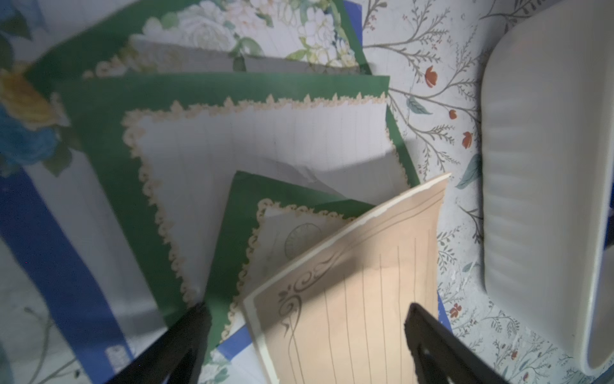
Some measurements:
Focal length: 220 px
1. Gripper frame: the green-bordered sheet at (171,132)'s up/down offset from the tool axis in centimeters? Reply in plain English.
7.2 centimeters up.
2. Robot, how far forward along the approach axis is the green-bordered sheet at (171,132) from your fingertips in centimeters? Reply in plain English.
Looks like 1.2 centimeters.
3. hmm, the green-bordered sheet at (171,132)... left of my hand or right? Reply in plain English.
That's left.
